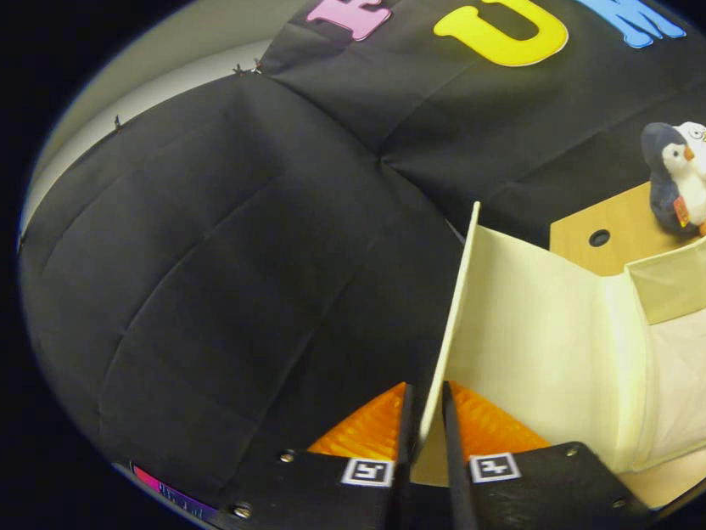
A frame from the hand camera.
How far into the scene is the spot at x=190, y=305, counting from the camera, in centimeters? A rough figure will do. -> 45
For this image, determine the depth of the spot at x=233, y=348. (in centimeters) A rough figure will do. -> 47
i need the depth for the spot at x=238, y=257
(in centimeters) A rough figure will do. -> 53
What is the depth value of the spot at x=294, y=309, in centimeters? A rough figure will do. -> 54
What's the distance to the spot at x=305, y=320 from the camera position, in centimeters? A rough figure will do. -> 54
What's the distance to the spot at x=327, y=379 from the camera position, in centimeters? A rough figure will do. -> 52
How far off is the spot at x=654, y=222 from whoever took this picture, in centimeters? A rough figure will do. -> 30
